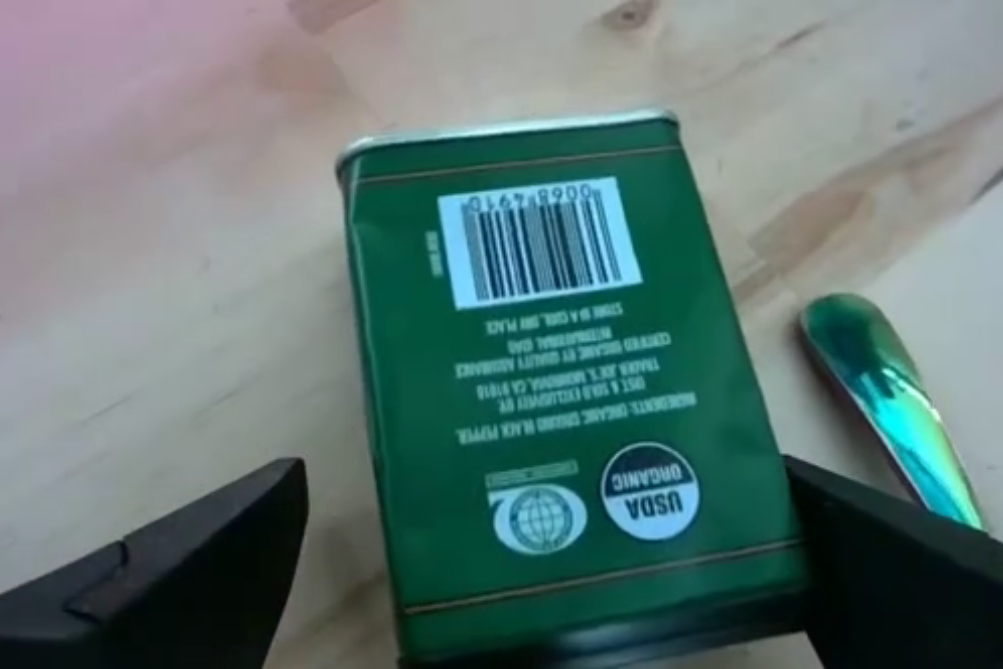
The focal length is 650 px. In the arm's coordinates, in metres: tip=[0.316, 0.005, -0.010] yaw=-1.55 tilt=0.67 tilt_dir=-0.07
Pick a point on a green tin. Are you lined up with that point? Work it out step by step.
Green tin: at (593, 532)
Going straight down, the gripper lands at: (535, 482)
Offset right in the picture ≈ 0.004 m
Offset up in the picture ≈ -0.010 m
Picture right, in the arm's axes = (cos(yaw), sin(yaw)) = (cos(-1.55), sin(-1.55)) = (0.021, -1.000)
Picture up, in the arm's axes = (-sin(yaw), cos(yaw)) = (1.000, 0.021)
Move = offset right * picture right + offset up * picture up = 0.004 * (0.021, -1.000) + (-0.010) * (1.000, 0.021) = (-0.010, -0.004) m
Goal = tip + move = (0.316, 0.005) + (-0.010, -0.004) = (0.306, 0.001) m
Distance to move = sqrt((-0.010)^2 + (-0.004)^2) = 0.011 m
Lined up (within 0.02 m)? 0.011 < 0.02, so yes
